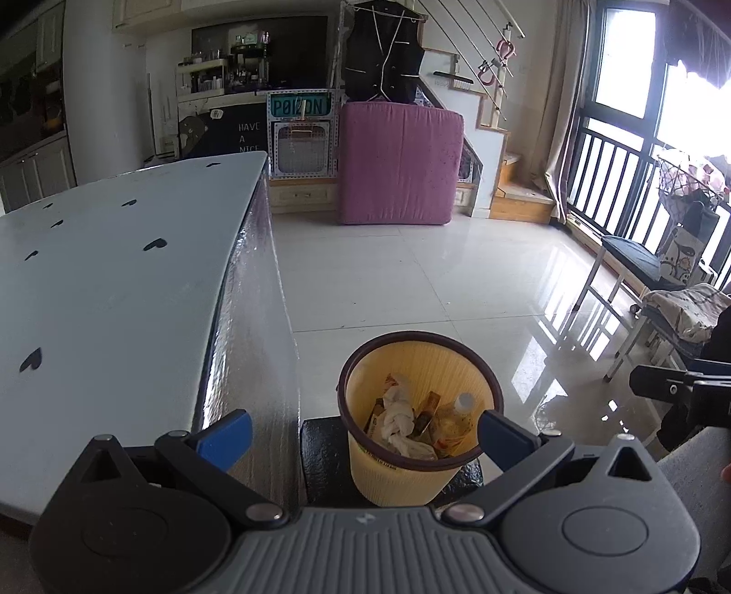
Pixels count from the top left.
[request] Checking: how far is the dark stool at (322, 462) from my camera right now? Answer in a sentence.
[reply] In this image, the depth of the dark stool at (322, 462) is roughly 65 cm.
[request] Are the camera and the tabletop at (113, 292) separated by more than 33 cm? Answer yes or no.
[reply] No
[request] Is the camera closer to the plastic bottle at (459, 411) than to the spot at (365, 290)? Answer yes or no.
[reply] Yes
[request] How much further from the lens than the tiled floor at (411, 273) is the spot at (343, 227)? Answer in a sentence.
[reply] The depth of the spot at (343, 227) exceeds that of the tiled floor at (411, 273) by 37 cm.
